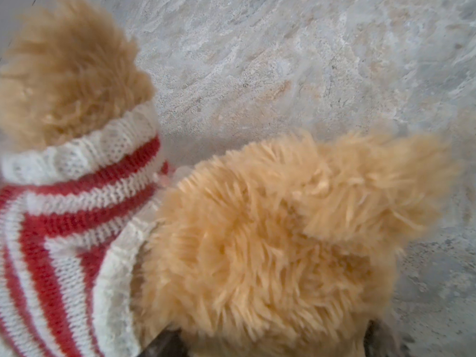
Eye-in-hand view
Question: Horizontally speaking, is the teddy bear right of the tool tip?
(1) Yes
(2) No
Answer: 2

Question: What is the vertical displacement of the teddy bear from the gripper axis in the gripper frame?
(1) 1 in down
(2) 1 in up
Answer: 2

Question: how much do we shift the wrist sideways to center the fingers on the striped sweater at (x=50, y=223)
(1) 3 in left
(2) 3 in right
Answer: 1

